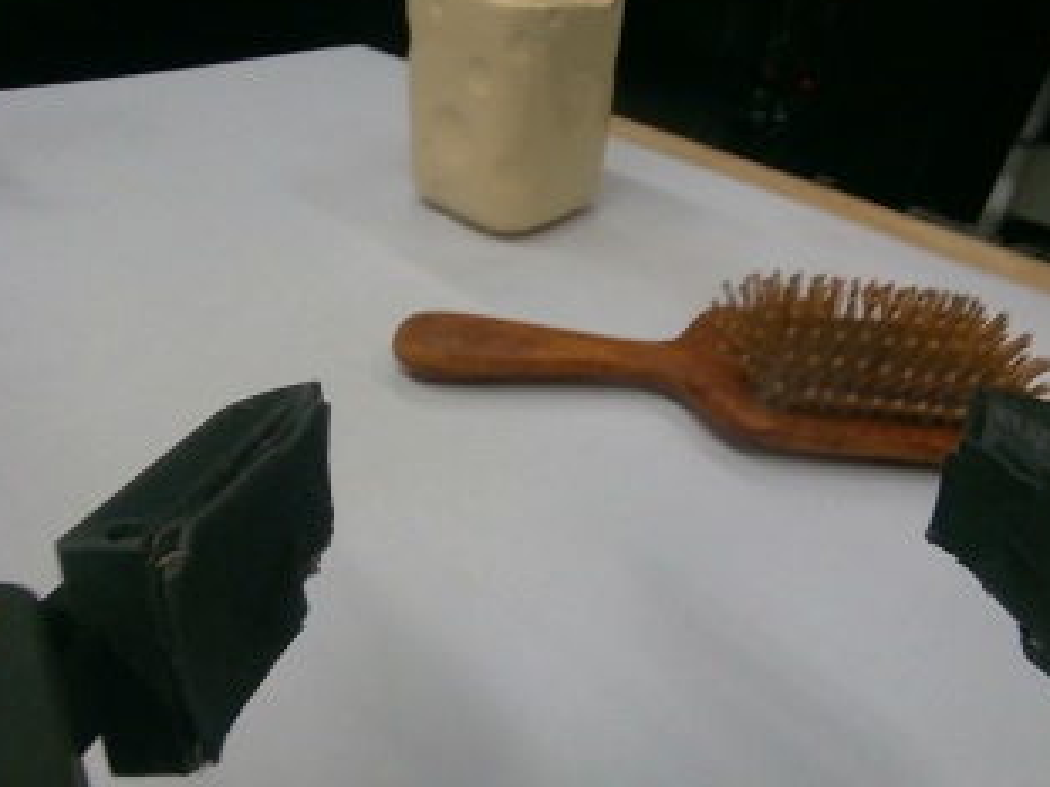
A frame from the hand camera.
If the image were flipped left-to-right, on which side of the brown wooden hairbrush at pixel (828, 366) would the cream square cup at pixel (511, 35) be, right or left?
Right
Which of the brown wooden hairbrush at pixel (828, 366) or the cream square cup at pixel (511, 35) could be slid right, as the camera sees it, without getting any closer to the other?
The brown wooden hairbrush
